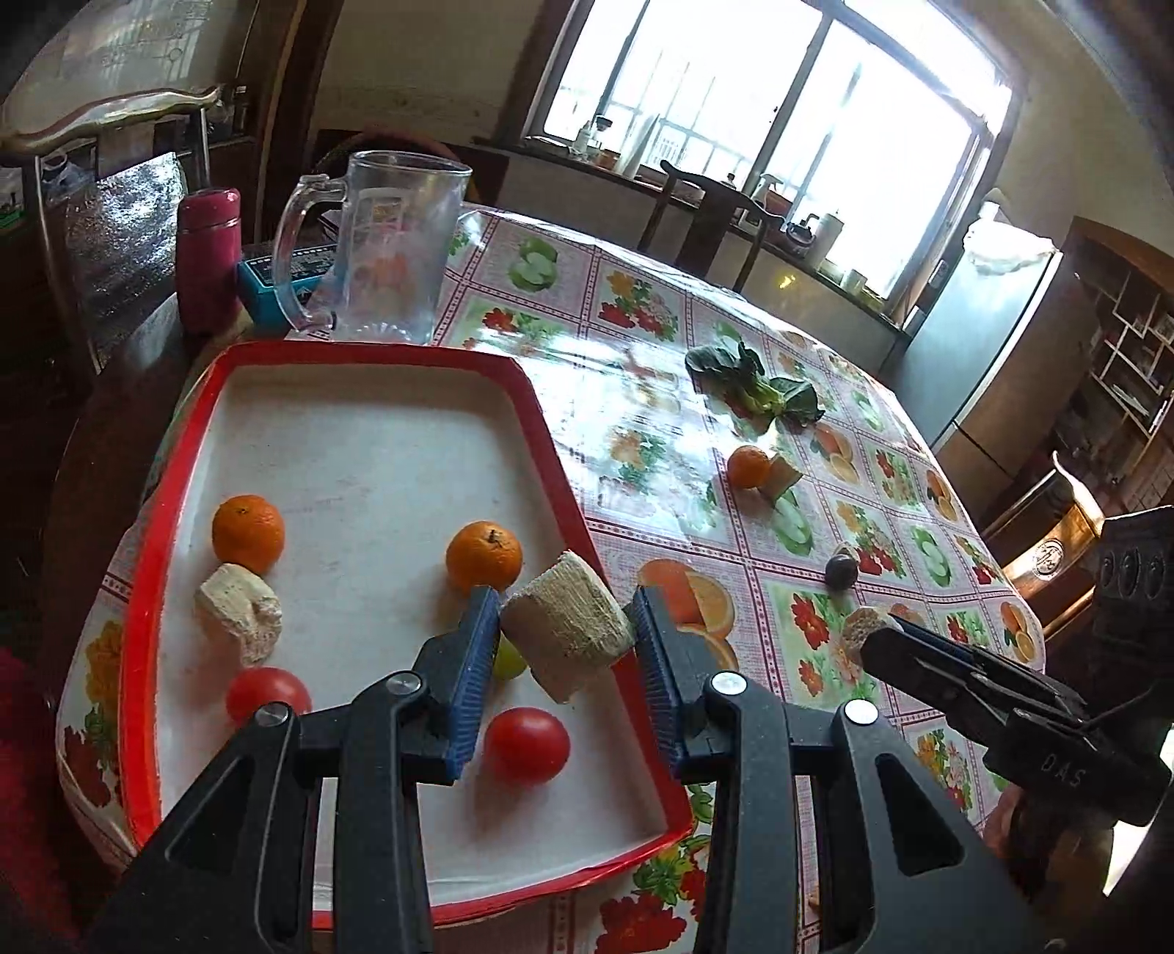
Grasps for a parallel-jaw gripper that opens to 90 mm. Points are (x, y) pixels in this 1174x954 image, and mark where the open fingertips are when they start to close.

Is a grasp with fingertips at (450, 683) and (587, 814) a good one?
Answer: Yes

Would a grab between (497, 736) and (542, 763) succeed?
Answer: No

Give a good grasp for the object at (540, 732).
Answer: [[481, 698], [559, 802]]

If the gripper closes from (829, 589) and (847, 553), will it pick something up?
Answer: Yes

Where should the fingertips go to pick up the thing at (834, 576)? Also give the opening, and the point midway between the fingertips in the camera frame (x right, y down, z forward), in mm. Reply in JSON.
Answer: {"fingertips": [[830, 536], [845, 605]], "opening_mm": 74, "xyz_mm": [219, 70, 309]}

